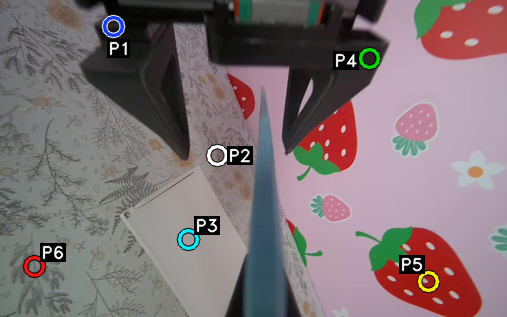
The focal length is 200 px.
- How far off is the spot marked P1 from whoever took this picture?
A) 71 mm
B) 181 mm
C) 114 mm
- A
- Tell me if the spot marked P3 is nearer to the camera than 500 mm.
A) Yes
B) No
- A
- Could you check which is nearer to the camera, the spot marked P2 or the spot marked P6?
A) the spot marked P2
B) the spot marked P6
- B
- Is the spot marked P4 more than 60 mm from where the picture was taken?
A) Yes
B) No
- A
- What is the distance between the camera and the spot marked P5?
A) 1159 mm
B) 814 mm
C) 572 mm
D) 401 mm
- D
